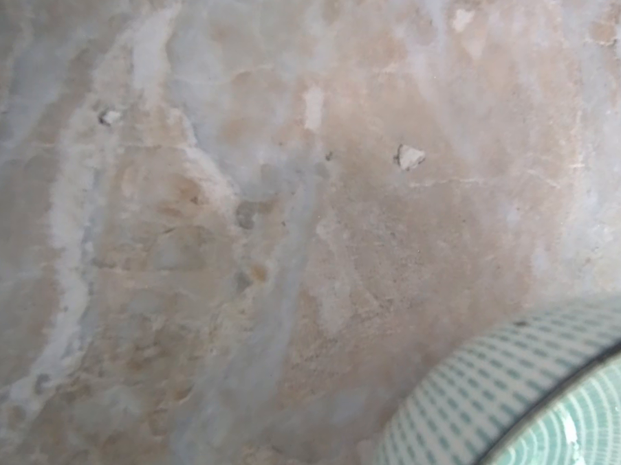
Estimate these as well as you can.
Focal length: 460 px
3D distance between the surface at (322, 177) and the surface at (80, 399)	73 millimetres
the surface at (80, 399) z distance from camera	105 millimetres
viewer distance to the surface at (356, 93)	124 millimetres
the surface at (58, 442) to the surface at (529, 64) straight line	158 millimetres
distance the surface at (238, 364) to the surface at (356, 93)	72 millimetres
depth diff the surface at (529, 64) - the surface at (58, 442)	36 millimetres
depth to the surface at (322, 177)	121 millimetres
